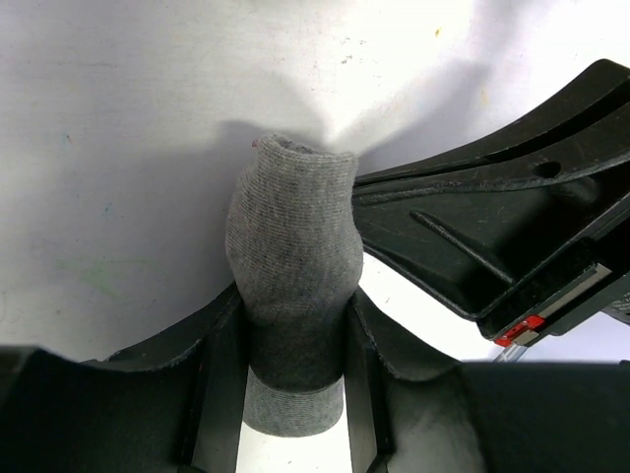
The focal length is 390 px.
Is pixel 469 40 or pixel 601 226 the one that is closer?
pixel 601 226

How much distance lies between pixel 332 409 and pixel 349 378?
0.122ft

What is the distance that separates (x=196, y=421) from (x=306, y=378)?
0.180 feet

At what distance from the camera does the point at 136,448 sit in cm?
5.6

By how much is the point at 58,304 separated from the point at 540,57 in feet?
1.030

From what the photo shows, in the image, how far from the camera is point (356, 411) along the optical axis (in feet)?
0.286

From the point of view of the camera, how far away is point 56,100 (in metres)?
0.088

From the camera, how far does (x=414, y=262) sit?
157 millimetres

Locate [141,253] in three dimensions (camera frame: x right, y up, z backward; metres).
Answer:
(-0.053, -0.004, -0.118)

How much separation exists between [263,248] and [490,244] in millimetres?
96

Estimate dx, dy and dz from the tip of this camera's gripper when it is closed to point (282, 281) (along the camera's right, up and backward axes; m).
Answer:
(-0.003, 0.006, 0.042)

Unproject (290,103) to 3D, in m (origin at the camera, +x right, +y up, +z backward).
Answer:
(-0.008, 0.047, -0.135)

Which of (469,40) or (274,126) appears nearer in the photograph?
(274,126)

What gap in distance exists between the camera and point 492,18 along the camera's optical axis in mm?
203

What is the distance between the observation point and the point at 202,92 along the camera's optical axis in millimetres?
111

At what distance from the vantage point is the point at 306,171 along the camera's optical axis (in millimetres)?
94

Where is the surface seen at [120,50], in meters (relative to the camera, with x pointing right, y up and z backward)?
(-0.047, 0.046, -0.093)

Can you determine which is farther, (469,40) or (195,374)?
(469,40)

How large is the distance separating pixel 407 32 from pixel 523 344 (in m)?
0.137

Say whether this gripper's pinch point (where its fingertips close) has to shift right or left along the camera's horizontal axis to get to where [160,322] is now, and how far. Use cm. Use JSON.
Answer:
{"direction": "left", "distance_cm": 4.7}

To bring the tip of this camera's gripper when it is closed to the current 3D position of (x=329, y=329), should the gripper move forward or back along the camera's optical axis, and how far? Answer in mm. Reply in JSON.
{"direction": "back", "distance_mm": 31}

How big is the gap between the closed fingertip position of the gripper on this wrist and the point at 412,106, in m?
0.104

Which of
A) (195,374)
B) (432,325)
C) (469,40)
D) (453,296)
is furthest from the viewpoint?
(432,325)

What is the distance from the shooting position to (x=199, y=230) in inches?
5.07

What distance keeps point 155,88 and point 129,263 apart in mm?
51

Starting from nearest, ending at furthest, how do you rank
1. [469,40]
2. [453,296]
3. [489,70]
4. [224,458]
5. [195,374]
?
[195,374] → [224,458] → [453,296] → [469,40] → [489,70]

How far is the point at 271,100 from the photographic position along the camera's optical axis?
0.128 metres
